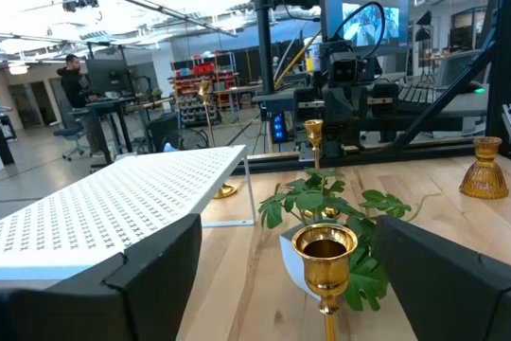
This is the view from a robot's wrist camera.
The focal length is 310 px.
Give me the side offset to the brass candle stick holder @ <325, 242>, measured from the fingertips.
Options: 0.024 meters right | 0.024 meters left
0.024 meters right

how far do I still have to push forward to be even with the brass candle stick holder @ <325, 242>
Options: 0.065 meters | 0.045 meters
0.045 meters

